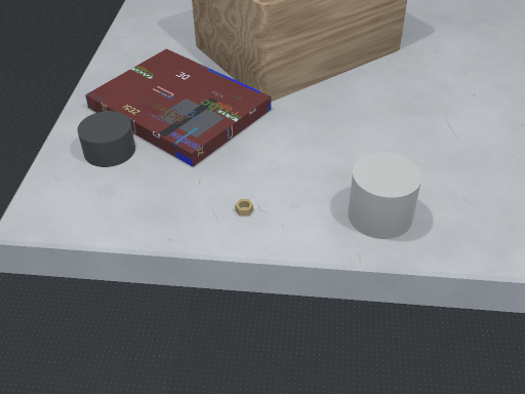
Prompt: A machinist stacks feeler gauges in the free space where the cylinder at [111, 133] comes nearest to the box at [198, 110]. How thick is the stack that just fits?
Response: 0.2 inches

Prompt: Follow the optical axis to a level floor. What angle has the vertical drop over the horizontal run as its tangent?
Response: 43 deg

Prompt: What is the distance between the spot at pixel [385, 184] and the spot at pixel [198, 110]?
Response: 6.0 inches

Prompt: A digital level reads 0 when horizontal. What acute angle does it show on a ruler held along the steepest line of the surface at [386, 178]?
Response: 0 deg

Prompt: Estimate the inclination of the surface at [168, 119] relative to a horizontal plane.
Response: 0 deg

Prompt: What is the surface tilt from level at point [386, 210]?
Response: 90 deg

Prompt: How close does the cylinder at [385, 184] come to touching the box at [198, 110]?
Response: 3.9 inches

